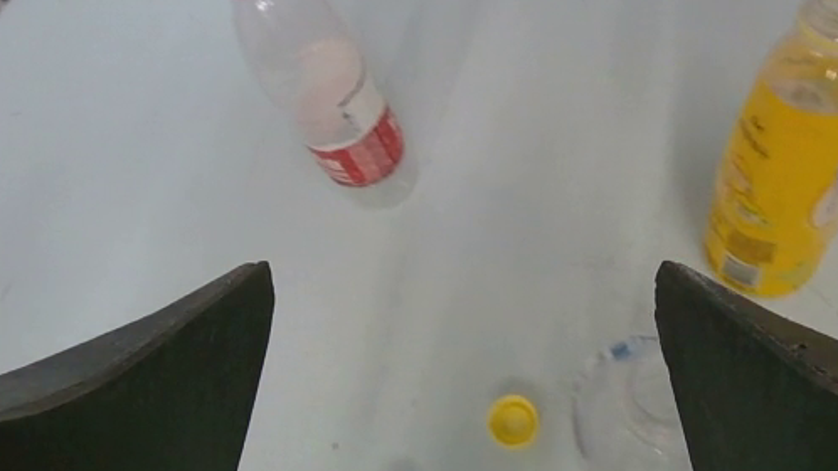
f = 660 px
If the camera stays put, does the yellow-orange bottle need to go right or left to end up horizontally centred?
left
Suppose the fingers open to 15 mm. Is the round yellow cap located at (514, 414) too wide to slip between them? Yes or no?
yes
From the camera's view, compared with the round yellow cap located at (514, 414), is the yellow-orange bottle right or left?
right
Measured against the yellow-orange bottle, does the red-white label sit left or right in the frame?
left
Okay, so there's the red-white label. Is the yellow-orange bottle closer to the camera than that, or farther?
closer
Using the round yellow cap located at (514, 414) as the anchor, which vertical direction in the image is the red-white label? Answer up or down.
up
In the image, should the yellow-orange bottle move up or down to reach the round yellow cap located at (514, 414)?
down
